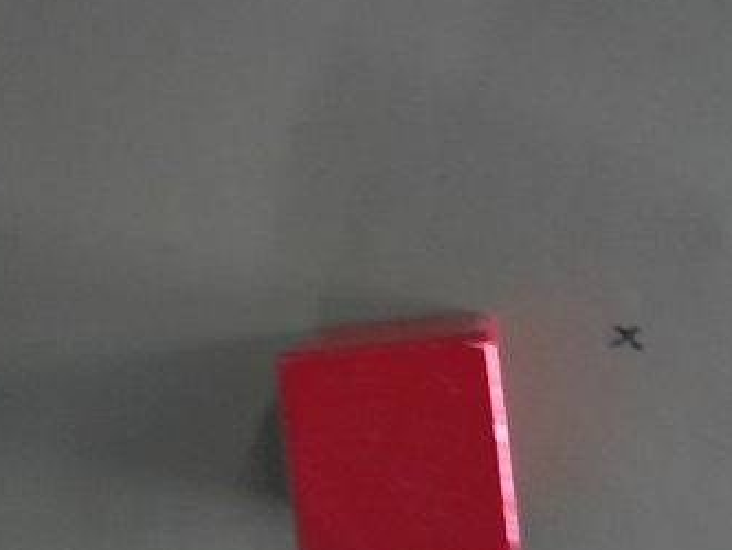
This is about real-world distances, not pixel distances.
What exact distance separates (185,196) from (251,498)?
0.084 m

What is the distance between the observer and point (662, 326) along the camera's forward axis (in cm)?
26.5

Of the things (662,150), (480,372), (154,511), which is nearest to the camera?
(480,372)

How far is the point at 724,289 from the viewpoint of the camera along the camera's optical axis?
10.33 inches

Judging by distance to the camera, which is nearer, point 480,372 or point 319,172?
point 480,372

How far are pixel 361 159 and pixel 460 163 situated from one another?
27mm

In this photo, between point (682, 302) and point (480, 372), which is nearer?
point (480, 372)

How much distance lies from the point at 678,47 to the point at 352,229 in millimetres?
98

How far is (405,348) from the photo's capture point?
0.735 feet

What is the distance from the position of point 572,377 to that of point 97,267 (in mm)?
132

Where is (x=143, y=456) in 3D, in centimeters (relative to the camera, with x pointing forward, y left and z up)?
(28.5, 6.0, -4.9)

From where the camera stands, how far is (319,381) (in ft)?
0.743

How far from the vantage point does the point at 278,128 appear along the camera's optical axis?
27.4 centimetres

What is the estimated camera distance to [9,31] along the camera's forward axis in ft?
0.921

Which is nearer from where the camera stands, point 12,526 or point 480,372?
point 480,372

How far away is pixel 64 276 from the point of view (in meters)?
0.284

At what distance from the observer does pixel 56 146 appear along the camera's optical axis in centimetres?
28.2

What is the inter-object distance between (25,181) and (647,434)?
18.1cm

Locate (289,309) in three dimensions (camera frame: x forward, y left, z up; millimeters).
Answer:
(277, 21, -9)

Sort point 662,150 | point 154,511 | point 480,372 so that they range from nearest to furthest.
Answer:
point 480,372 < point 662,150 < point 154,511

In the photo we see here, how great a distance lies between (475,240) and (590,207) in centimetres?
3.1

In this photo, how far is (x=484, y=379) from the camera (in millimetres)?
222

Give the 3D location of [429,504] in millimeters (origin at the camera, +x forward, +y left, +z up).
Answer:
(225, -14, -50)
